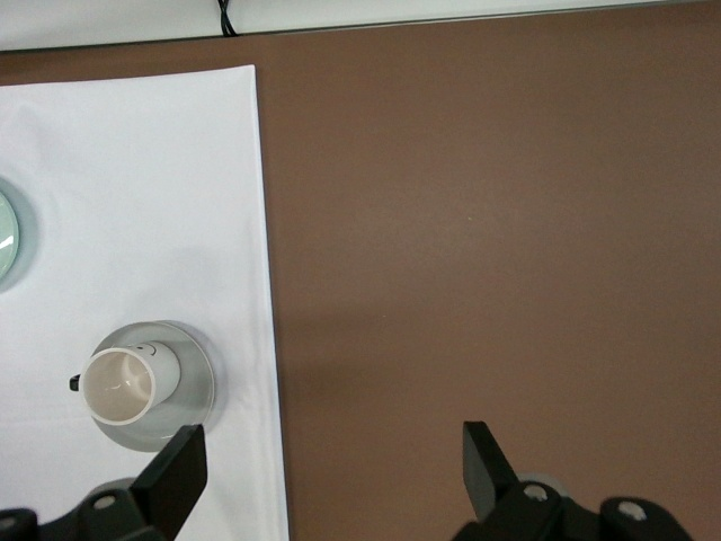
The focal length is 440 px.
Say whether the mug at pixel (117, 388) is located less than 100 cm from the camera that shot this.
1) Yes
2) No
1
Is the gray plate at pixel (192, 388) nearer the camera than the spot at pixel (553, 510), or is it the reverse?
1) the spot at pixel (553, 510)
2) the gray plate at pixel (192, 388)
1
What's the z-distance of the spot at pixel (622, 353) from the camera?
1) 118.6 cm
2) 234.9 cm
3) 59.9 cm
3
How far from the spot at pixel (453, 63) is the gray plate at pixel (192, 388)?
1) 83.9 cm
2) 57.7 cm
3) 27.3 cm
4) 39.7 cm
2
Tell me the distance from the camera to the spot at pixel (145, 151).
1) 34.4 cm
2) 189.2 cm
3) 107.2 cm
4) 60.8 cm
4
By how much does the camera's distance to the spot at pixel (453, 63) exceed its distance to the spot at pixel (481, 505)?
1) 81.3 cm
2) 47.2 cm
2
